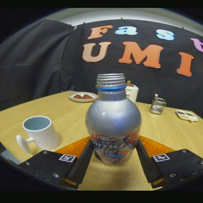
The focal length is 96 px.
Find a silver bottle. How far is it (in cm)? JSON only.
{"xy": [113, 117], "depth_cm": 9.1}
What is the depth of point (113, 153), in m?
0.107
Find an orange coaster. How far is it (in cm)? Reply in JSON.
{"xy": [157, 147], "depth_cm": 10.0}
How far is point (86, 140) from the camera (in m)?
0.130
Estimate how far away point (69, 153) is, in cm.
8.6
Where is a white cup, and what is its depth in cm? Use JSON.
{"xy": [40, 132], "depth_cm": 14.3}
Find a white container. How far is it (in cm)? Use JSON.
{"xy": [132, 92], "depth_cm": 53.8}
